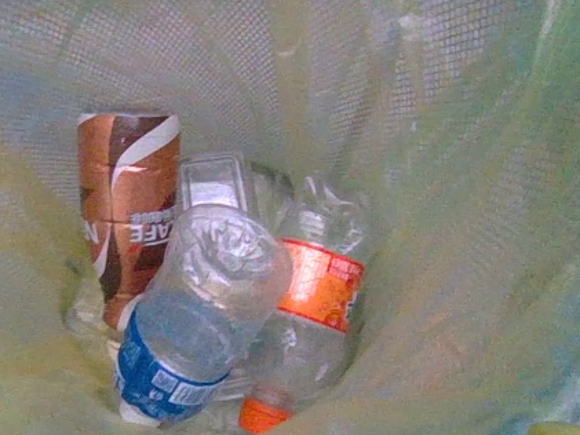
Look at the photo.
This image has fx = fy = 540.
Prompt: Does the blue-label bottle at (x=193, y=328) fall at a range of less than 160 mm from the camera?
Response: no

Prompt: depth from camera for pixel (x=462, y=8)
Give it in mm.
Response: around 216 mm

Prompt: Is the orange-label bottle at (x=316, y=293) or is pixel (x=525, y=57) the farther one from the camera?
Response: the orange-label bottle at (x=316, y=293)

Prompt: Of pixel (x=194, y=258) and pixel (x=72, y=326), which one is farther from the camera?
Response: pixel (x=72, y=326)

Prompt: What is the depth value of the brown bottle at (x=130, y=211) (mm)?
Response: around 308 mm

